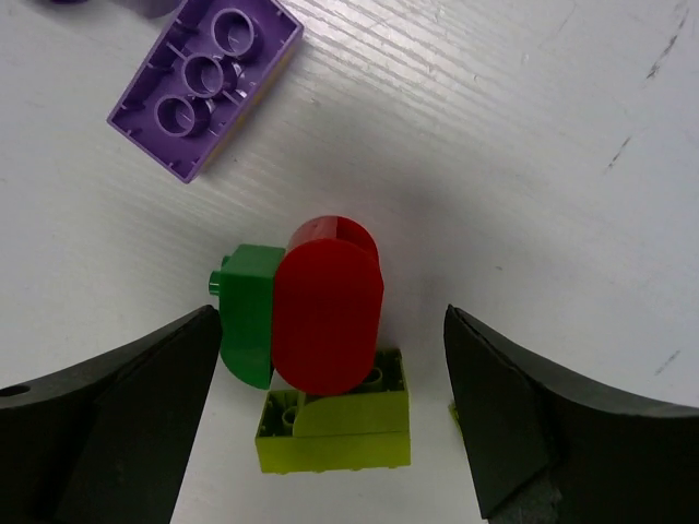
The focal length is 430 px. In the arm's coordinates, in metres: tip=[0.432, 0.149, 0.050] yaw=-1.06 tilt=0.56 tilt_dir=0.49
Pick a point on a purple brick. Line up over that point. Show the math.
Purple brick: at (205, 82)
Spot straight below the gripper: (332, 311)
Error right in the image ≈ -0.042 m
Error up in the image ≈ 0.076 m
Image right, in the arm's axes = (cos(yaw), sin(yaw)) = (cos(-1.06), sin(-1.06)) = (0.489, -0.872)
Image up, in the arm's axes = (-sin(yaw), cos(yaw)) = (0.872, 0.489)
Move = error right * image right + error up * image up = -0.042 * (0.489, -0.872) + 0.076 * (0.872, 0.489) = (0.046, 0.074) m
Target = tip + move = (0.432, 0.149) + (0.046, 0.074) = (0.478, 0.223) m
Length of the move = sqrt(0.046^2 + 0.074^2) = 0.087 m
Already lined up (within 0.02 m)? 0.087 >= 0.02, so no
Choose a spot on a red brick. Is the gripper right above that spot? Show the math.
Red brick: at (329, 288)
Spot straight below the gripper: (332, 311)
Error right in the image ≈ -0.001 m
Error up in the image ≈ 0.009 m
Image right, in the arm's axes = (cos(yaw), sin(yaw)) = (cos(-1.06), sin(-1.06)) = (0.489, -0.872)
Image up, in the arm's axes = (-sin(yaw), cos(yaw)) = (0.872, 0.489)
Move = error right * image right + error up * image up = -0.001 * (0.489, -0.872) + 0.009 * (0.872, 0.489) = (0.007, 0.005) m
Target = tip + move = (0.432, 0.149) + (0.007, 0.005) = (0.439, 0.154) m
Length of the move = sqrt(0.007^2 + 0.005^2) = 0.009 m
Lined up (within 0.02 m)? 0.009 < 0.02, so yes
